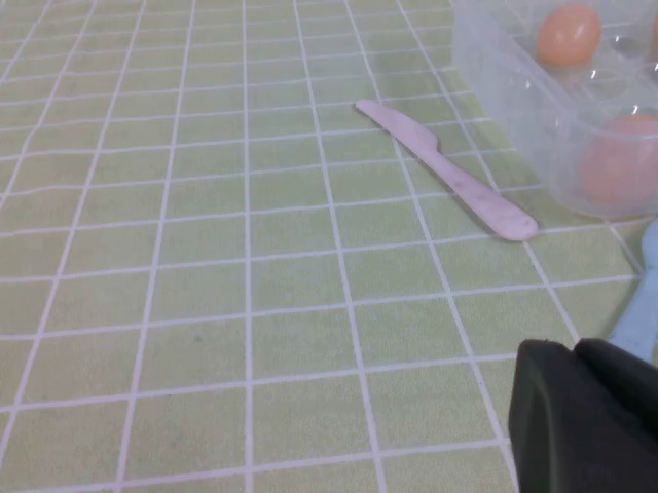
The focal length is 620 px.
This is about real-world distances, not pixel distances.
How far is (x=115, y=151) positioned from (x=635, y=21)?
1.350ft

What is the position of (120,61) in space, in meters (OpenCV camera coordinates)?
(-0.176, -0.160, 0.526)

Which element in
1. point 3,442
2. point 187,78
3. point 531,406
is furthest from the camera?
point 187,78

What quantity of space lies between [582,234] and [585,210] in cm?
1.4

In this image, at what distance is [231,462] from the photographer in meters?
0.235

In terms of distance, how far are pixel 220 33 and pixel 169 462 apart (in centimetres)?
42.8

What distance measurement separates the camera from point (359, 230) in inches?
13.25

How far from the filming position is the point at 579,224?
330 millimetres

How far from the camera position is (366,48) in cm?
51.9

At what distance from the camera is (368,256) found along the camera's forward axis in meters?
0.320

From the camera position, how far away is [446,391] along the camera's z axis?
25.4 cm

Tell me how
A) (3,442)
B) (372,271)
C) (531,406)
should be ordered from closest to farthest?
(531,406), (3,442), (372,271)

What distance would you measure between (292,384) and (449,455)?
0.227 ft

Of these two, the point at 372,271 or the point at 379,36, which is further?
the point at 379,36

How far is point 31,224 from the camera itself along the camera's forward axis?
14.05 inches

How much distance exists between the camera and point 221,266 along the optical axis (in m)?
0.321

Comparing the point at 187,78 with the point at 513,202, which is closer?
the point at 513,202

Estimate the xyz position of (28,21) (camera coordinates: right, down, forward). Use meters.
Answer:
(-0.295, -0.226, 0.613)

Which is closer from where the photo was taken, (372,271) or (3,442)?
(3,442)

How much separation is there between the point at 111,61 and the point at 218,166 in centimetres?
20.5

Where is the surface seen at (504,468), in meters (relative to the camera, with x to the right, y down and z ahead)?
(0.062, 0.078, 0.228)

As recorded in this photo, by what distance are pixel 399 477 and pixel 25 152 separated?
0.332 metres

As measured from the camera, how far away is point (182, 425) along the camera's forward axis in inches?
9.79
